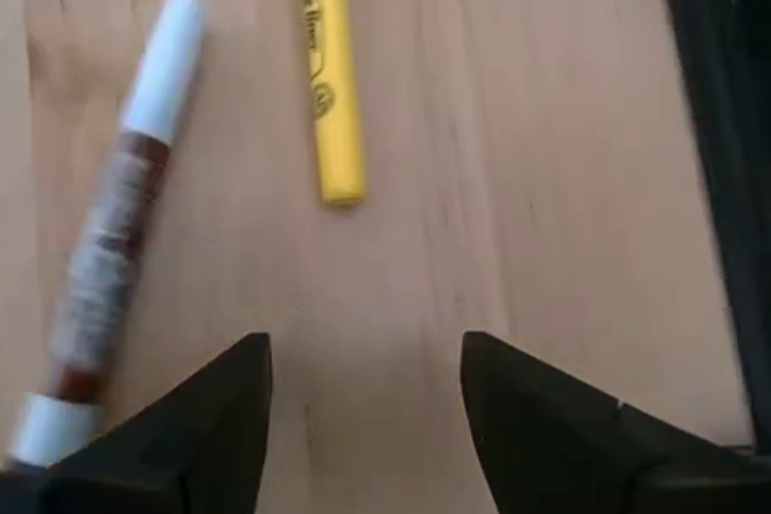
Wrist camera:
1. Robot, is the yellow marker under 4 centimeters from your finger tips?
No.
